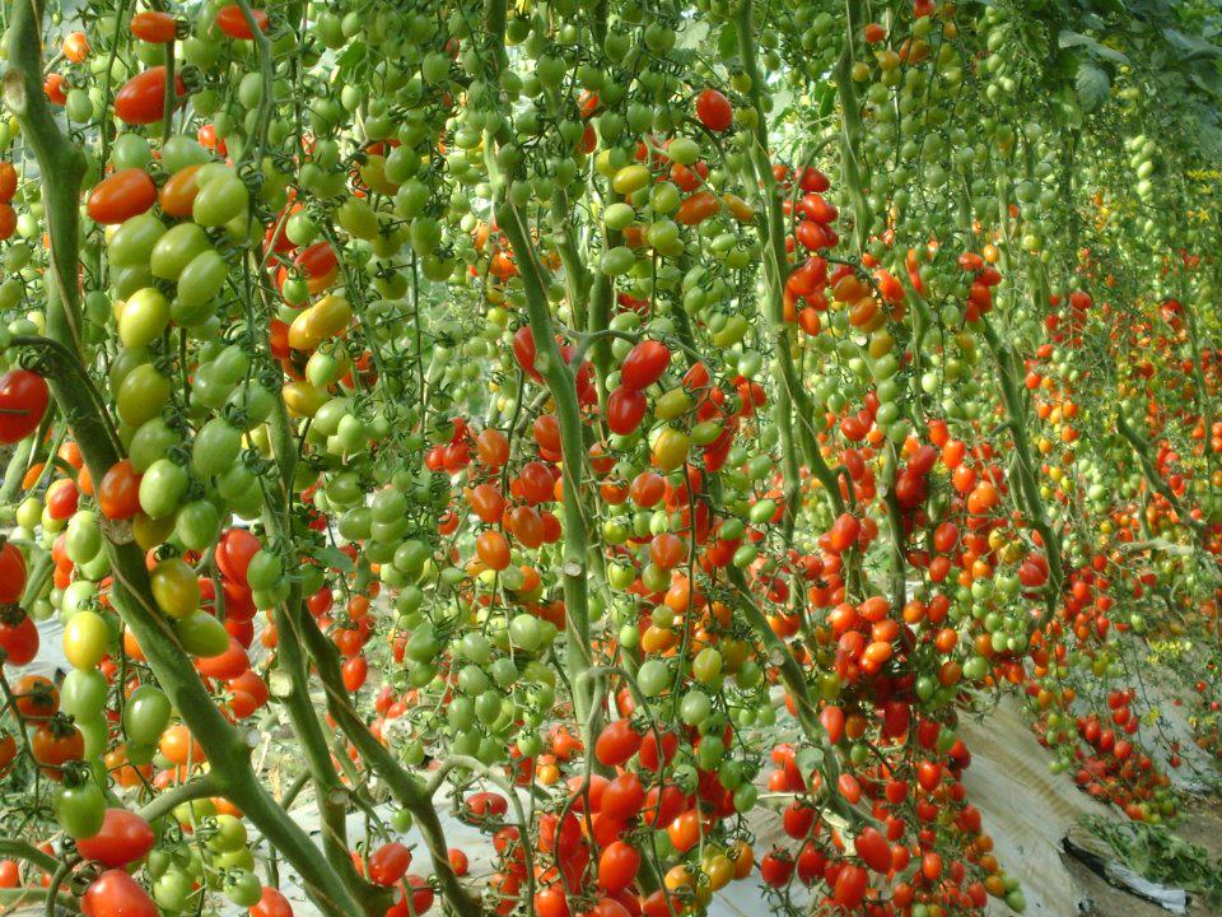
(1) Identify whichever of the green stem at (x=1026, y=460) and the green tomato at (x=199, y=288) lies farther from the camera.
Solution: The more distant is the green stem.
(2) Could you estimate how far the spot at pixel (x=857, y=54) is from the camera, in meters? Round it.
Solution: Its depth is about 1.76 m.
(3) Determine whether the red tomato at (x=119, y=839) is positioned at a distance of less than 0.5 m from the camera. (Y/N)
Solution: N
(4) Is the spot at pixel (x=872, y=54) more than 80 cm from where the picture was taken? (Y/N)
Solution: Y
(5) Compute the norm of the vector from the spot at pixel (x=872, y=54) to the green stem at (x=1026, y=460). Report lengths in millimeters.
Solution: Roughly 489 mm.
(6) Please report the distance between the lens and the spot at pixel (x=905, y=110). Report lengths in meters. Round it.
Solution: 1.73 m.
